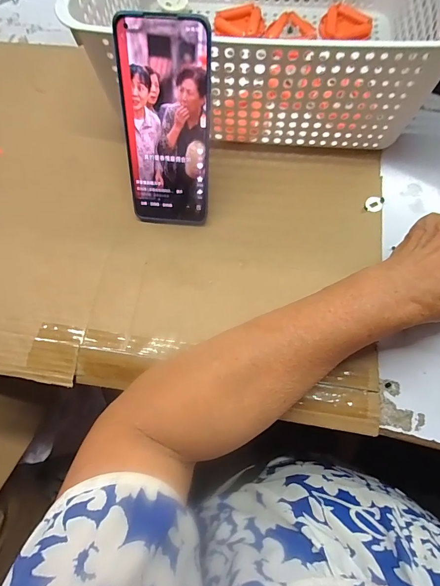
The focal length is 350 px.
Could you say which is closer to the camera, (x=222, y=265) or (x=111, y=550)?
(x=111, y=550)

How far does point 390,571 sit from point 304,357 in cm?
16.1

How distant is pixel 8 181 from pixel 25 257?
10.3cm

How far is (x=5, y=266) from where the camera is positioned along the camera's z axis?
1.166 feet

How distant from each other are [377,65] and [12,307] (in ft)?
1.288

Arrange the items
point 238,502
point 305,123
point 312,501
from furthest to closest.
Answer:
point 305,123 → point 238,502 → point 312,501

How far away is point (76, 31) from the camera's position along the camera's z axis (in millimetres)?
310

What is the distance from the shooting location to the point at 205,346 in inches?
10.95

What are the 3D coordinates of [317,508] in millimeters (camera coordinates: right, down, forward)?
(81, 179, 280)

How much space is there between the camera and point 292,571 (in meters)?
0.211

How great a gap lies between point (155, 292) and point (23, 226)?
0.546ft

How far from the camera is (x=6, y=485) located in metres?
0.558

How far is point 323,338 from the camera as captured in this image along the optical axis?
0.252 meters

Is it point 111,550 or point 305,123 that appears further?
point 305,123

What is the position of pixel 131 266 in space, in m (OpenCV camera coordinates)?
(-0.090, -0.027, 0.355)

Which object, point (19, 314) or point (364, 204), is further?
point (364, 204)

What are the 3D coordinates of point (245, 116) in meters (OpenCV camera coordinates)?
(0.026, -0.178, 0.363)

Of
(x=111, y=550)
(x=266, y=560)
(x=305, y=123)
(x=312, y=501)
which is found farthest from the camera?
(x=305, y=123)

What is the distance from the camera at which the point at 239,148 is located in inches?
15.86

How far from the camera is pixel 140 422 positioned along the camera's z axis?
252mm

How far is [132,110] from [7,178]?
0.188 meters

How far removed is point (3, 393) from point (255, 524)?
51.3cm

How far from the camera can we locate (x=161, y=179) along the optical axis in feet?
1.127
